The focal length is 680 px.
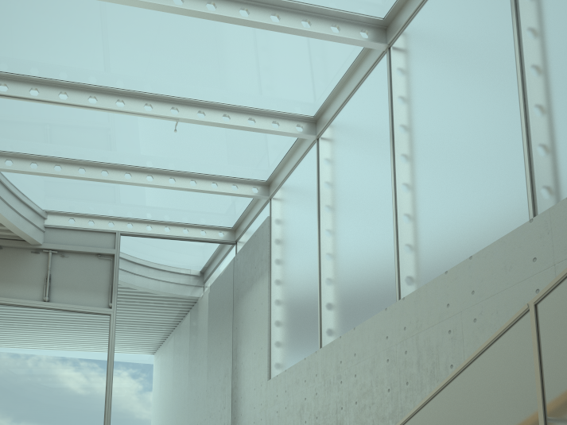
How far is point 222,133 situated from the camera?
8.75 m

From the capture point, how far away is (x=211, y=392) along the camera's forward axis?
33.5ft

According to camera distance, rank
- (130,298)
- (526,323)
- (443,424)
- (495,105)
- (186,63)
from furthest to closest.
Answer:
1. (130,298)
2. (186,63)
3. (495,105)
4. (443,424)
5. (526,323)

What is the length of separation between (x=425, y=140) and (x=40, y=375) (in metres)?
6.46

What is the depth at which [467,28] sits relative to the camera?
5812 millimetres

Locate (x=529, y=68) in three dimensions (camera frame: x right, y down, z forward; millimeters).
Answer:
(1626, -910, 4954)

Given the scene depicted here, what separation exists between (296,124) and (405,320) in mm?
3499

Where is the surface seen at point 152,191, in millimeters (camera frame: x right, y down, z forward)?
(-1902, -294, 10076)

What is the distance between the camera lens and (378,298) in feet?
20.8

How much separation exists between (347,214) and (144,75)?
2585 mm

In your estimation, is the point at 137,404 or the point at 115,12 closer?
the point at 115,12

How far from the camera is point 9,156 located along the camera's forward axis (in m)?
8.89

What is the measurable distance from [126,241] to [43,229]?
126 centimetres

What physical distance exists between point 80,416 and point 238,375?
2442 millimetres

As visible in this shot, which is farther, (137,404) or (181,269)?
(181,269)

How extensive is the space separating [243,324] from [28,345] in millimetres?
3207

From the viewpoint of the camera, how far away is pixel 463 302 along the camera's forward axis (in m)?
5.02

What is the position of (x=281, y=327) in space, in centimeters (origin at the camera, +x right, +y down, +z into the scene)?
(-1, 147, 870)

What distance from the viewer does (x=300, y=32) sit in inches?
268

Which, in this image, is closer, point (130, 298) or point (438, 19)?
point (438, 19)

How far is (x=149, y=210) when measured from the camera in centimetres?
1068

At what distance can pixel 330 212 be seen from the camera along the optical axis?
7803 mm

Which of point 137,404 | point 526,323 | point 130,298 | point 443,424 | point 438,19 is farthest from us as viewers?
point 130,298
